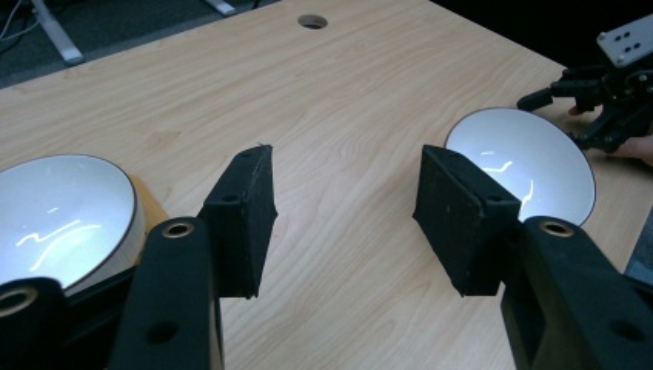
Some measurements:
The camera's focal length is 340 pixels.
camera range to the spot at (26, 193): 9.0 inches.
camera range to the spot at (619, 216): 14.1 inches.
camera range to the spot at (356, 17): 22.6 inches.
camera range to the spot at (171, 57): 17.9 inches.
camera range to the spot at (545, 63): 21.4 inches.
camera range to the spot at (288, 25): 21.0 inches.
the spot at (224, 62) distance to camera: 18.1 inches.
